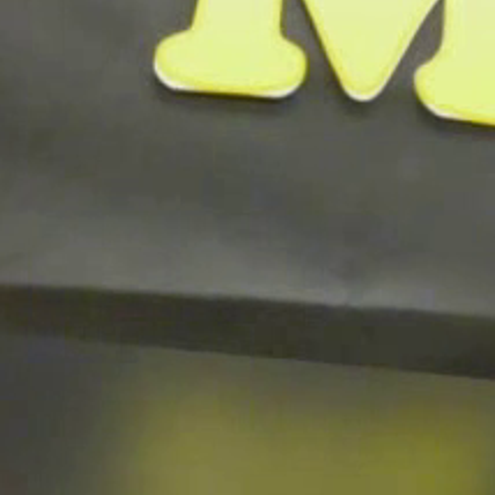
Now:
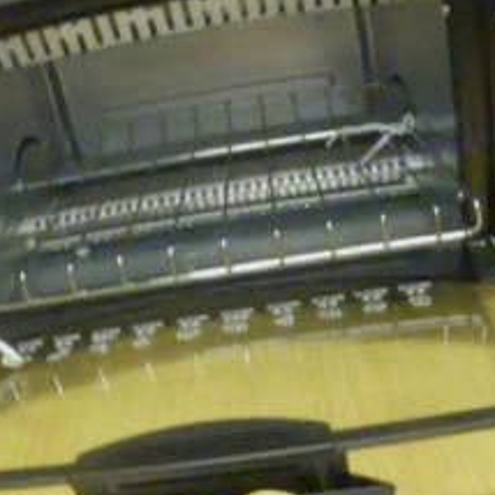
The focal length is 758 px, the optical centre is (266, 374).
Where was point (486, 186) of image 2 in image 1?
out of view
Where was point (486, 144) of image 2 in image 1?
out of view
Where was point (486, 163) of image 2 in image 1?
out of view
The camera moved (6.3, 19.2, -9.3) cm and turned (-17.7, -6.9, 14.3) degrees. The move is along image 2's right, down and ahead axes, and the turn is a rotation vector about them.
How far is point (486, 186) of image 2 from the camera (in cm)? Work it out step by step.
Same point in image 1: out of view, so can't triangulate
Depth ~ 30.7 cm
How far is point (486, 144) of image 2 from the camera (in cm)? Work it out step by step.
Same point in image 1: out of view, so can't triangulate
Depth ~ 29.4 cm
